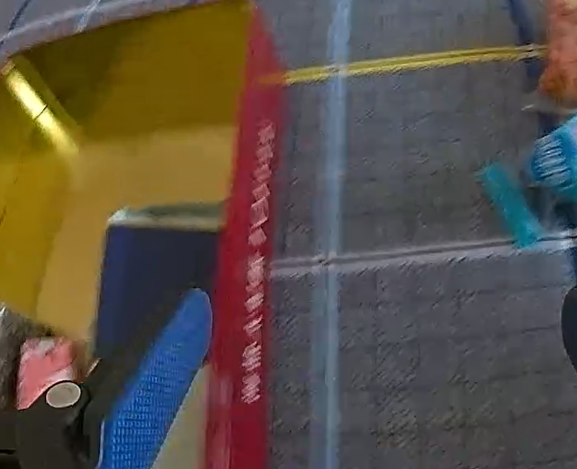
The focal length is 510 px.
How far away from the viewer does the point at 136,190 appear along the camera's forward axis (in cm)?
25.6

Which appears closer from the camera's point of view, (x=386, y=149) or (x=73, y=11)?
(x=386, y=149)

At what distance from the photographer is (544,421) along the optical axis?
157 mm

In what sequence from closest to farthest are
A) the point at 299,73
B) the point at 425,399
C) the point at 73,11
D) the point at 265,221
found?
the point at 425,399 → the point at 265,221 → the point at 299,73 → the point at 73,11

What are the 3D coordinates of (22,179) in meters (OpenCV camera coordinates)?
(-0.166, -0.027, 0.285)

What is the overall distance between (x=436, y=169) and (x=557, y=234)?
0.197 feet

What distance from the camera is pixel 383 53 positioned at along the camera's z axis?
25.4 centimetres

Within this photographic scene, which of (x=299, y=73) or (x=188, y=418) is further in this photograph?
(x=299, y=73)

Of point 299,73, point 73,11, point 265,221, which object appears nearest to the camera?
point 265,221

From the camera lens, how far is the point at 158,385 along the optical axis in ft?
0.300

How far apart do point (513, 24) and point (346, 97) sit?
10.3 cm

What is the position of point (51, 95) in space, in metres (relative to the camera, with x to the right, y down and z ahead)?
(-0.157, -0.082, 0.298)

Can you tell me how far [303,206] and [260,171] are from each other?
0.091 feet

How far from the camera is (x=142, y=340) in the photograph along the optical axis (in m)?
0.094

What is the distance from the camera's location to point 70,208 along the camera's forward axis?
10.40 inches

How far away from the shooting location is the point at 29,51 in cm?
26.6

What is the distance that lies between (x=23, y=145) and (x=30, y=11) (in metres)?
0.187

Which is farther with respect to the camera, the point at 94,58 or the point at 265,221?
the point at 94,58

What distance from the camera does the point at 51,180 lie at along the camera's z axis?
0.912 feet

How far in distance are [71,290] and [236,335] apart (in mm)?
118

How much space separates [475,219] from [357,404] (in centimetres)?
8.8

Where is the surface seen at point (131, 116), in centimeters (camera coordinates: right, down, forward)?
(-9.3, -6.5, 28.2)

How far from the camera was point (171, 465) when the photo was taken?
0.170 meters
